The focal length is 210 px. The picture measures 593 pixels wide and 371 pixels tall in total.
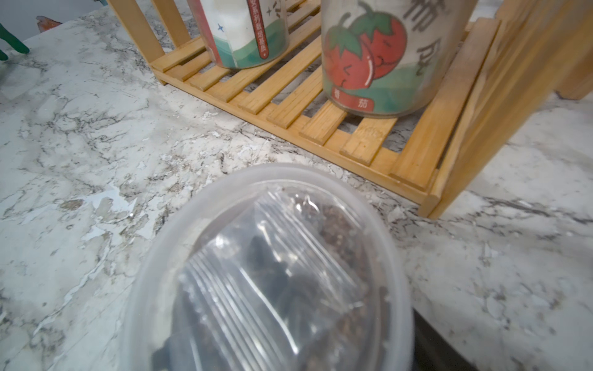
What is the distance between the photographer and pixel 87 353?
103mm

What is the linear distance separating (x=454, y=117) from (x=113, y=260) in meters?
0.231

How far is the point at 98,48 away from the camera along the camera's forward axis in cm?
31.2

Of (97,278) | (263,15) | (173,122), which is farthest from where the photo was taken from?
(173,122)

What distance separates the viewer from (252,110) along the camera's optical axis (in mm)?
159

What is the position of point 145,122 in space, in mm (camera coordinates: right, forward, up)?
(-147, 200, 55)

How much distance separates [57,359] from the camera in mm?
103

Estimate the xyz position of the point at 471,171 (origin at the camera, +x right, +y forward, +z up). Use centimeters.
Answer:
(7.3, 8.7, 0.5)

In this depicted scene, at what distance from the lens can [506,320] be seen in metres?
0.093

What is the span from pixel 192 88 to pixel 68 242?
0.463ft

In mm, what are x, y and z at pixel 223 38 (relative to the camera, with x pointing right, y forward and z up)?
(-62, 173, 113)

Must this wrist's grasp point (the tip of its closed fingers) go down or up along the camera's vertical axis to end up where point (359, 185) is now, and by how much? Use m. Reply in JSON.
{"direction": "up", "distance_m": 0.050}

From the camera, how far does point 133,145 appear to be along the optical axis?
183 mm

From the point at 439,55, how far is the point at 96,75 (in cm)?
37.5

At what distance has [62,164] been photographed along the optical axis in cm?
17.9

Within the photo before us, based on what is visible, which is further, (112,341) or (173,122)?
(173,122)

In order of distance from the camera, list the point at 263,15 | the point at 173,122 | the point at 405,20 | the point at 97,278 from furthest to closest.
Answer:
1. the point at 173,122
2. the point at 263,15
3. the point at 97,278
4. the point at 405,20

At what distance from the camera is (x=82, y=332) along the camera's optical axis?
108 mm

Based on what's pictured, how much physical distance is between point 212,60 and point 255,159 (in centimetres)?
11.7

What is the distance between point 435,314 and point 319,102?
0.492 feet

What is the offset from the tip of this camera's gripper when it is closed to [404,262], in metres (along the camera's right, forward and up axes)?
(0.056, 0.015, 0.012)

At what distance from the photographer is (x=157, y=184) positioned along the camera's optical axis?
0.513ft

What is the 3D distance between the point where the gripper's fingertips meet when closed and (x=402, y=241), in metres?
0.065

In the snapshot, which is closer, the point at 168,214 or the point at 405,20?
the point at 405,20

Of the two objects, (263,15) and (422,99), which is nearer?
(422,99)

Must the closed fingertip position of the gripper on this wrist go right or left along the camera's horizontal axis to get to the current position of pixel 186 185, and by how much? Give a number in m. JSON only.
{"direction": "left", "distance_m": 0.083}

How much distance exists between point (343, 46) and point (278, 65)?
11.6 centimetres
